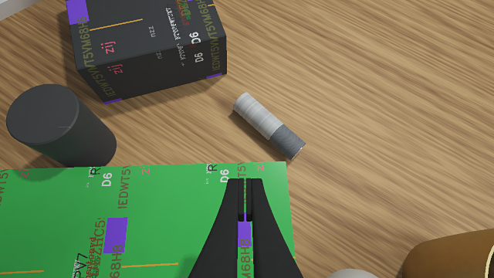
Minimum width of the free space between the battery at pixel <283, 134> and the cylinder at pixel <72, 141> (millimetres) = 97
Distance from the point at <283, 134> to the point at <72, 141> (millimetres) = 143
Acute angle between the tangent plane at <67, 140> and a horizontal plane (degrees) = 90
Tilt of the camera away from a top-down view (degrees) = 22
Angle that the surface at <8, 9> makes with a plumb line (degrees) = 0
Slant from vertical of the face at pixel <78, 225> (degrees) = 90
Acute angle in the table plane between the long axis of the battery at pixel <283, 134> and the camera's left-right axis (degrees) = 44
